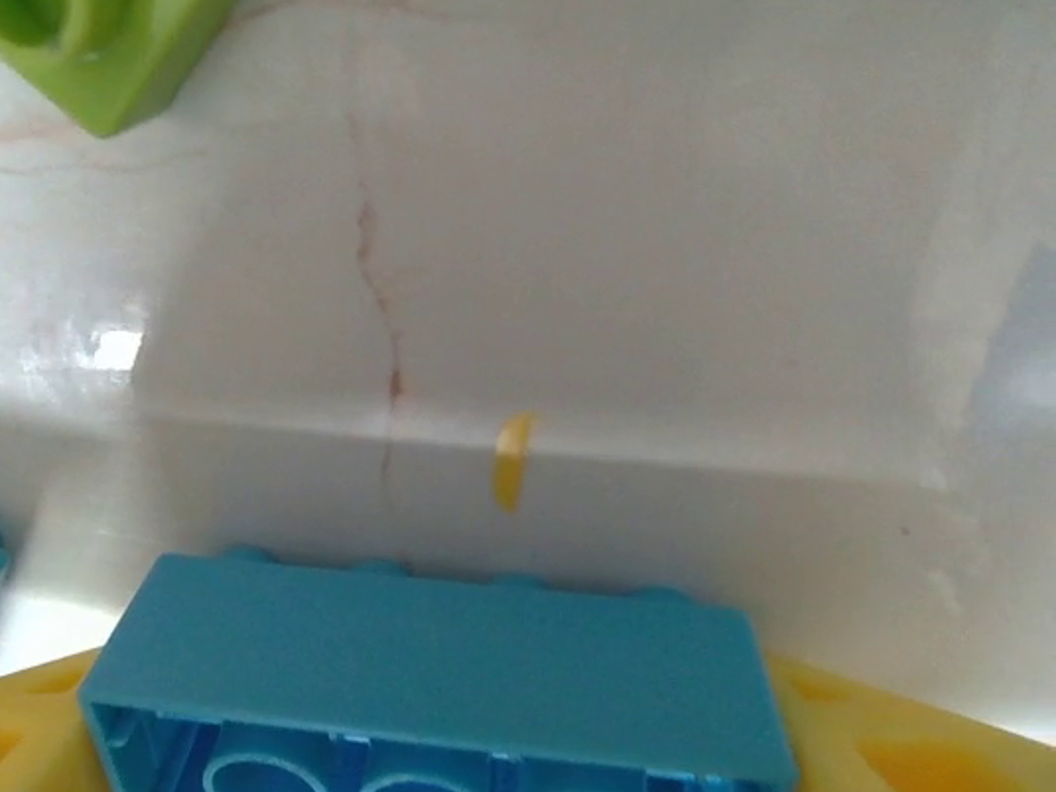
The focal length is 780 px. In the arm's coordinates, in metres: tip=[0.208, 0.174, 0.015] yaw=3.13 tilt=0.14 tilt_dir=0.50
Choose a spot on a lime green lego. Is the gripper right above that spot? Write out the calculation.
Lime green lego: at (103, 20)
Going straight down, the gripper lands at: (432, 686)
Gap right in the image ≈ -0.021 m
Gap up in the image ≈ 0.073 m
Image right, in the arm's axes = (cos(yaw), sin(yaw)) = (cos(3.13), sin(3.13)) = (-1.000, 0.012)
Image up, in the arm's axes = (-sin(yaw), cos(yaw)) = (-0.012, -1.000)
Move = gap right · image right + gap up · image up = -0.021 · (-1.000, 0.012) + 0.073 · (-0.012, -1.000) = (0.020, -0.073) m
New position = tip + move = (0.208, 0.174) + (0.020, -0.073) = (0.228, 0.101) m
Distance to move = √(0.020² + (-0.073)²) = 0.076 m
Lined up (within 0.02 m)? 0.076 ≥ 0.02, so no
